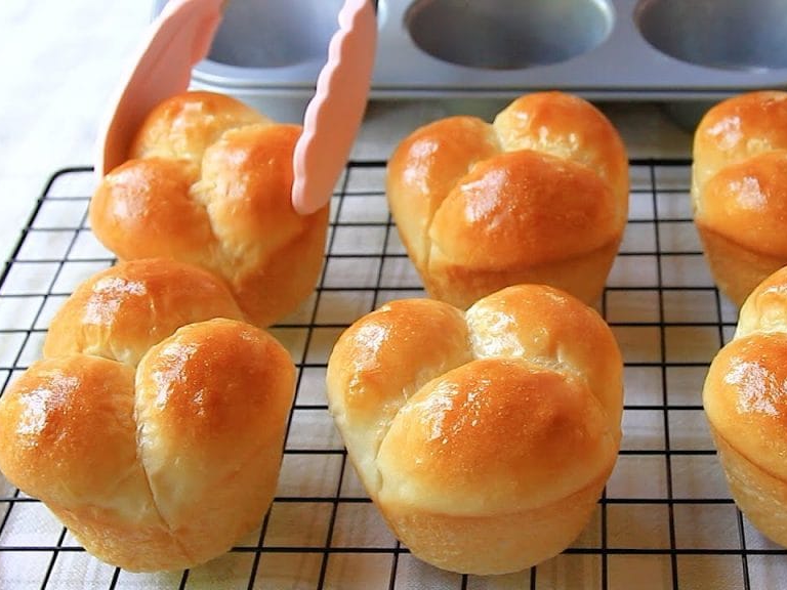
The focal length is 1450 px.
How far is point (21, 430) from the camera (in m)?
0.35
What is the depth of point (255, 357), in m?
0.36
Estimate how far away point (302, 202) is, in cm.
40.9
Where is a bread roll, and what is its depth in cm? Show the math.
Position in the image: (150, 417)
Edge pixels: (129, 567), (171, 261)
Size in the image = √((171 - 129)² + (567 - 261)²) = 309 px
True size ≈ 7.6 cm
Depth = focal length · true size / size in the image = 1450 · 7.6 / 309 = 35.7 cm
